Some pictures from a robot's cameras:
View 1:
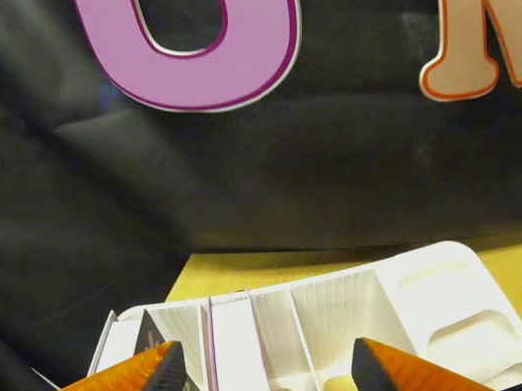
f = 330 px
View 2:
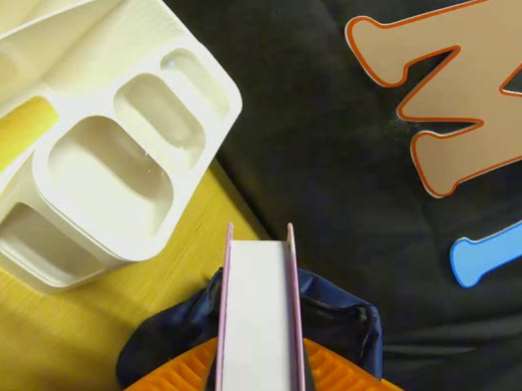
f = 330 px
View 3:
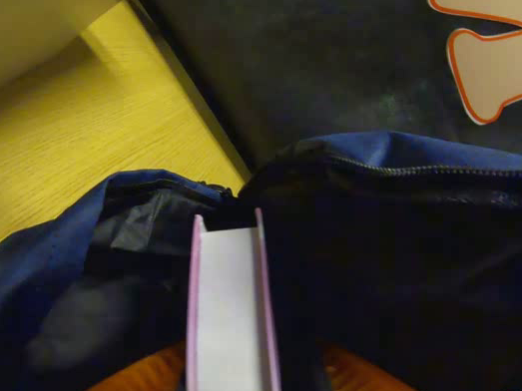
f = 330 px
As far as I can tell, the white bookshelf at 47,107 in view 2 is 30.5 cm from the camera.
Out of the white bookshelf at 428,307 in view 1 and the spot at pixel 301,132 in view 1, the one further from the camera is the spot at pixel 301,132 in view 1.
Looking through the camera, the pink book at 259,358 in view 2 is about 10.6 cm away.
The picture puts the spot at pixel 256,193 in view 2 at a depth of 57.1 cm.
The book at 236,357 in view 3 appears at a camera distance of 10.0 cm.
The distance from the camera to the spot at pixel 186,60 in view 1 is 30.3 cm.
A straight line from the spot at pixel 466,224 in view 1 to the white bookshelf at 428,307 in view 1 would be 29.9 cm long.
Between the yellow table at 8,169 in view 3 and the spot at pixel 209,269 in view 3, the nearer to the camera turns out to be the spot at pixel 209,269 in view 3.
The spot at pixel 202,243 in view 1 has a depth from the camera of 51.3 cm.
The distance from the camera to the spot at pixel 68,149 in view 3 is 20.6 cm.
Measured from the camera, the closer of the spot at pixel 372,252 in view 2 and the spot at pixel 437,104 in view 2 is the spot at pixel 437,104 in view 2.
